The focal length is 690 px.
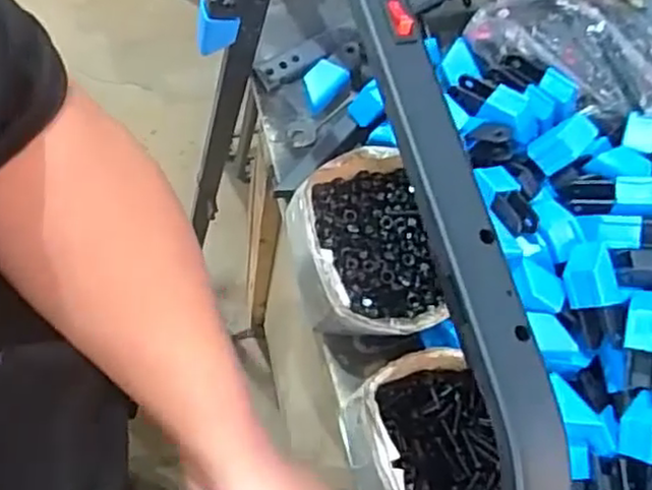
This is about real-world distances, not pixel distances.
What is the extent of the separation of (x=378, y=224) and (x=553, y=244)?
15.3cm

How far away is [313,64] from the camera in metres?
0.747

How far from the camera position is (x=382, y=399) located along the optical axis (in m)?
0.630

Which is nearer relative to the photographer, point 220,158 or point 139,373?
point 139,373

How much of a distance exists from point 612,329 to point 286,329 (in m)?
0.494

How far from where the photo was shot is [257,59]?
75.8cm

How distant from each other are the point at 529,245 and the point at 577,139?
110 mm

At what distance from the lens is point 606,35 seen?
75.8 cm

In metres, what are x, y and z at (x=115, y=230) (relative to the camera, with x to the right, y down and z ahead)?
(-0.102, -0.007, 0.324)

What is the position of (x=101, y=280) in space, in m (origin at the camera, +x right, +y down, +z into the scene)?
(-0.111, 0.017, 0.328)

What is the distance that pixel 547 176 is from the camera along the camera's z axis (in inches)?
26.35

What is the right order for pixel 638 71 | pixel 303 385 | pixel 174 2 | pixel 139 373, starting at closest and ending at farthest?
1. pixel 139 373
2. pixel 638 71
3. pixel 303 385
4. pixel 174 2

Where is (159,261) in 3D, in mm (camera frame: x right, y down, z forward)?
(-82, 8, 332)

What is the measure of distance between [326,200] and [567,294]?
0.224m

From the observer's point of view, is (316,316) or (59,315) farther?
(316,316)

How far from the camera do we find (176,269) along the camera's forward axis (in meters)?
0.336

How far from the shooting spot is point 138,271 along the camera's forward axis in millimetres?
330

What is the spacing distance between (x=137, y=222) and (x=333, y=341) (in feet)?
1.214

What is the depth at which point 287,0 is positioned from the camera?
80.0 centimetres

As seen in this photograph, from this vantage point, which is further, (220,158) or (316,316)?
(220,158)

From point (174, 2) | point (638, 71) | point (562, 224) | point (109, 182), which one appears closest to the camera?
point (109, 182)

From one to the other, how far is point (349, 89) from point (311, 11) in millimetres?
118

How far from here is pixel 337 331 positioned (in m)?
0.651
